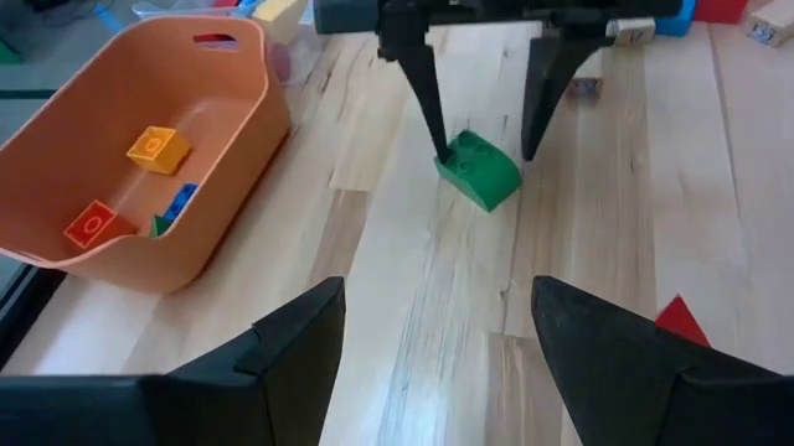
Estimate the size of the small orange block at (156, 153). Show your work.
Physical size: about 3.9 cm
Edge pixels: (145, 168), (175, 130)
Size in the image = sqrt((175 - 145)^2 + (168 - 130)^2) = 48 px
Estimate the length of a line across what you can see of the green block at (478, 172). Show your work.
Physical size: about 3.6 cm
Edge pixels: (463, 191), (497, 149)
Size in the image = sqrt((497 - 463)^2 + (191 - 149)^2) = 54 px
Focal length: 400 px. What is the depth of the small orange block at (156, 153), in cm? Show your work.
Depth = focal length * physical size / size in the image = 400 * 3.9 / 48 = 32.5 cm
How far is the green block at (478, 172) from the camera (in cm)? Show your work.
Depth = focal length * physical size / size in the image = 400 * 3.6 / 54 = 26.7 cm
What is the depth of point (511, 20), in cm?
21.5
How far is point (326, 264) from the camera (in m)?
0.26
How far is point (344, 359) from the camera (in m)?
0.23
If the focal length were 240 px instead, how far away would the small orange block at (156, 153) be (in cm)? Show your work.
Depth = focal length * physical size / size in the image = 240 * 3.9 / 48 = 19.5 cm
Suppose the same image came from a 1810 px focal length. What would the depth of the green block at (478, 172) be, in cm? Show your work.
Depth = focal length * physical size / size in the image = 1810 * 3.6 / 54 = 120.7 cm
